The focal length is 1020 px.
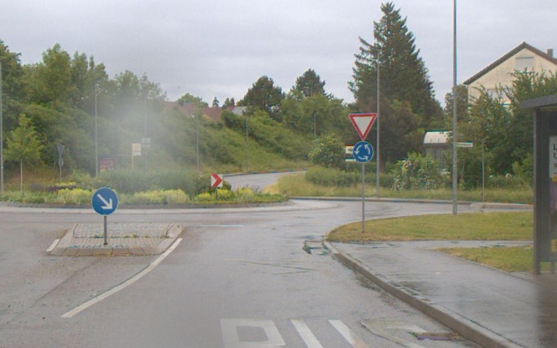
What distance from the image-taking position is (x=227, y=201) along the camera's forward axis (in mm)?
43727

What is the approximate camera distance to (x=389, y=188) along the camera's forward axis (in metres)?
64.6

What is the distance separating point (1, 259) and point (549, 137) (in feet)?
39.6

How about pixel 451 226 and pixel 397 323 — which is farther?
pixel 451 226

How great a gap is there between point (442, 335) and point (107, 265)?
999 cm

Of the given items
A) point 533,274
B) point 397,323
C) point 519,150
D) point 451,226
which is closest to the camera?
point 397,323

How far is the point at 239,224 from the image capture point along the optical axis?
112 ft

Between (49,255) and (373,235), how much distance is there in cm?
997

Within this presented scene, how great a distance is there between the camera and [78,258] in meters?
21.8

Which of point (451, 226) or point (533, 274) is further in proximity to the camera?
point (451, 226)

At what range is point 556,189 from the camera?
618 inches

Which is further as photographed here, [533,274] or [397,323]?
[533,274]

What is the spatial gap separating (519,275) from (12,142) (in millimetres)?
58022

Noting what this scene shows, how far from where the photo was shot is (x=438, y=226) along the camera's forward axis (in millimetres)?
31589

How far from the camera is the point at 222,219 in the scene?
119ft

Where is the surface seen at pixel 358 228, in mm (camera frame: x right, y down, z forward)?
(2321, 1531, 30112)

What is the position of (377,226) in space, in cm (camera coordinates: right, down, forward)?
(300, 151, 3136)

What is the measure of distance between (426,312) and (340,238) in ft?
51.3

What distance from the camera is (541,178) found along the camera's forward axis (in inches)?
616

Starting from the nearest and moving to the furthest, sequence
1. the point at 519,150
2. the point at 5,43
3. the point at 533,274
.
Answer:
1. the point at 533,274
2. the point at 519,150
3. the point at 5,43

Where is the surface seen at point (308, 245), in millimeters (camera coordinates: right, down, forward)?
(768, 1800, 26960)

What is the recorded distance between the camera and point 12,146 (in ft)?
226

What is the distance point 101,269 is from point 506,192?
41.6 meters
